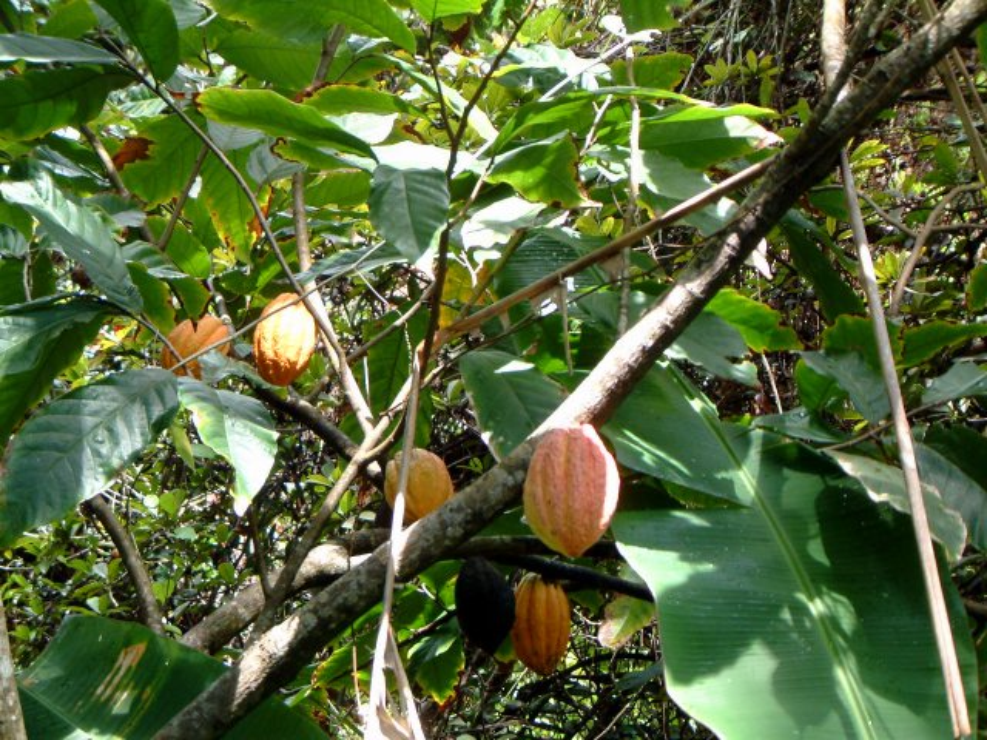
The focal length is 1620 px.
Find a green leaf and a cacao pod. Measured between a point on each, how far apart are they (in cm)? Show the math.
Green leaf: at (276, 117), depth ~ 193.7 cm
Cacao pod: at (571, 489), depth ~ 180.1 cm
Offset in the image plane ~ 55.6 cm
Depth offset = 193.7 - 180.1 = 13.6 cm
Distance = sqrt(offset in the image plane**2 + depth offset**2) = sqrt(55.6**2 + 13.6**2) = 57.2 cm
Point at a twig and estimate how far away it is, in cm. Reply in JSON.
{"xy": [609, 250], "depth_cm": 201.7}
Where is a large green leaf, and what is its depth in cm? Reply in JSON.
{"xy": [794, 608], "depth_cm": 192.4}
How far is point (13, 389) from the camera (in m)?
2.059
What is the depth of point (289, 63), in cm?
251.1
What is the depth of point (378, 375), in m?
2.766
